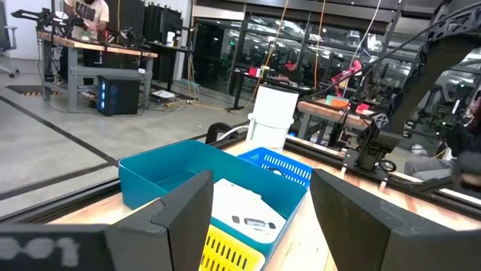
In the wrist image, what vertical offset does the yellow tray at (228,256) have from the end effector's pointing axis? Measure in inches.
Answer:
down: 6.4
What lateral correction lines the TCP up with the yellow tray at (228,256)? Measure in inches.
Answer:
left: 1.0
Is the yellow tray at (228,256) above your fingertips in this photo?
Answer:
no
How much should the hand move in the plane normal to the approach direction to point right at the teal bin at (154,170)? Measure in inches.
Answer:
left: 6.5 and down: 5.7
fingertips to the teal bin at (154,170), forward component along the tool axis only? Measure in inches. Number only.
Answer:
11.3
